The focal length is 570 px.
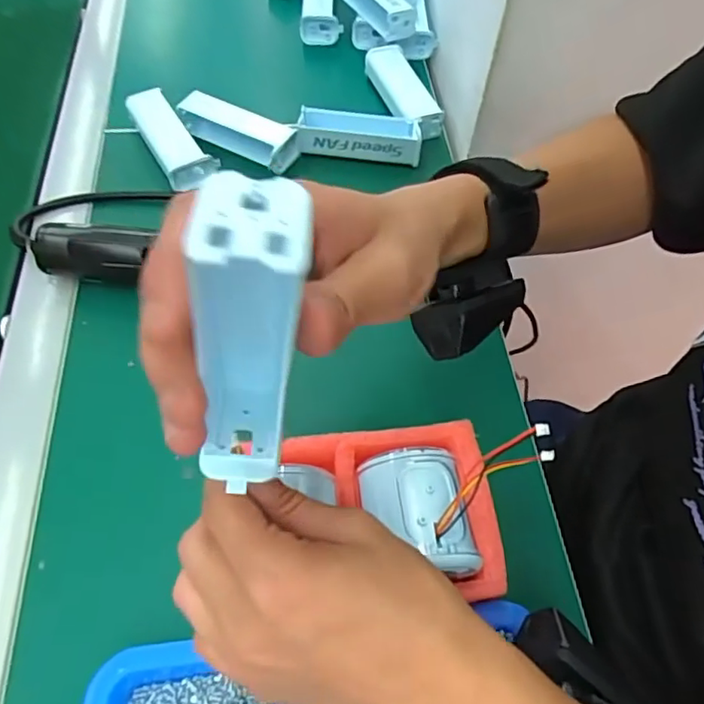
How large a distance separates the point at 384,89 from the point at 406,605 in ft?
1.620

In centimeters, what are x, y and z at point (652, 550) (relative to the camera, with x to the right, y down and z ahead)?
(17.8, 11.7, 34.1)

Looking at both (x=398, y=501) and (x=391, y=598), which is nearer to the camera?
(x=391, y=598)

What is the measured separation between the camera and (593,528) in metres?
0.382

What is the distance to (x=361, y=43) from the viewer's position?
579 millimetres

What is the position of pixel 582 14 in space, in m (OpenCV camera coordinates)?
(0.170, -0.249, 0.423)

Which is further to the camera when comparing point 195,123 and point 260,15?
point 260,15

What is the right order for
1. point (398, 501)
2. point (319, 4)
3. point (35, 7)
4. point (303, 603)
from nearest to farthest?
1. point (303, 603)
2. point (398, 501)
3. point (319, 4)
4. point (35, 7)

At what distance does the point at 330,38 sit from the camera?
23.09 inches

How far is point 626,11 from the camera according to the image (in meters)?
0.431

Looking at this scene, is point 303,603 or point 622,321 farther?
point 622,321

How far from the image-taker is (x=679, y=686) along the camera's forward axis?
30.7cm

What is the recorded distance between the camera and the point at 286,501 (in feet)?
0.721

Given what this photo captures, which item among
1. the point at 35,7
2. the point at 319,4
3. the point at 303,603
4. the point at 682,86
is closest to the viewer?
the point at 303,603

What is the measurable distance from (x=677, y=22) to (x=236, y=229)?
1.583 feet

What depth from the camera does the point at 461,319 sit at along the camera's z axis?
0.275m

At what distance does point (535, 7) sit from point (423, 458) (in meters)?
0.331

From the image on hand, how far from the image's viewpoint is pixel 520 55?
43.1 centimetres

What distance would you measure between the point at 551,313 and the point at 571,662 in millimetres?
576

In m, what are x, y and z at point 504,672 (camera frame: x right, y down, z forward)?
(0.051, 0.108, 0.195)

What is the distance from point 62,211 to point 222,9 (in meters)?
0.457

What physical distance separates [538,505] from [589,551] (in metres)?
0.074

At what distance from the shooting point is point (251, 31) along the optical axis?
2.540 ft
